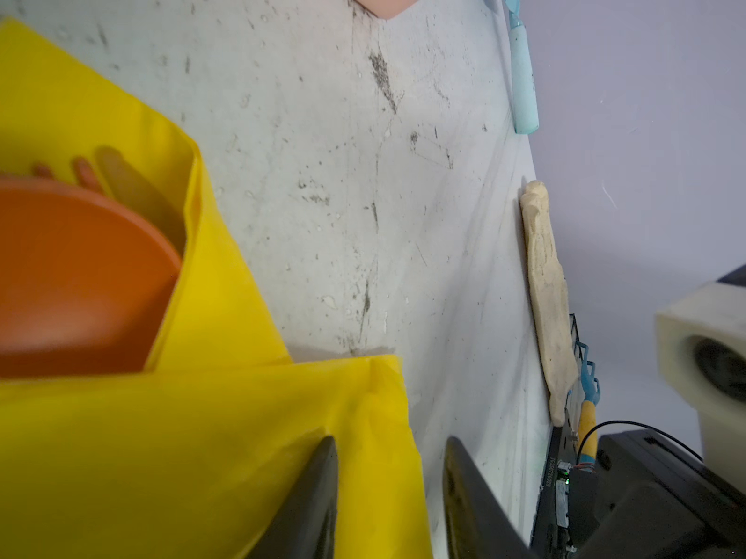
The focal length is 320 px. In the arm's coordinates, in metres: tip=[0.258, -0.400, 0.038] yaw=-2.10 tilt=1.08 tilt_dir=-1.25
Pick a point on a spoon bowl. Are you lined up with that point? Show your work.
Spoon bowl: pixel (49, 282)
Spot straight below the gripper: (344, 449)
Error right in the picture ≈ -0.076 m
Error up in the picture ≈ 0.039 m
Picture right, in the arm's axes = (cos(yaw), sin(yaw)) = (cos(-2.10), sin(-2.10)) = (-0.505, -0.863)
Picture up, in the arm's axes = (-sin(yaw), cos(yaw)) = (0.863, -0.505)
Move = error right × picture right + error up × picture up = -0.076 × (-0.505, -0.863) + 0.039 × (0.863, -0.505) = (0.072, 0.046) m
Goal = tip + move = (0.258, -0.400) + (0.072, 0.046) = (0.330, -0.354) m
Distance to move = √(0.072² + 0.046²) = 0.085 m
Lined up (within 0.02 m)? 0.085 ≥ 0.02, so no
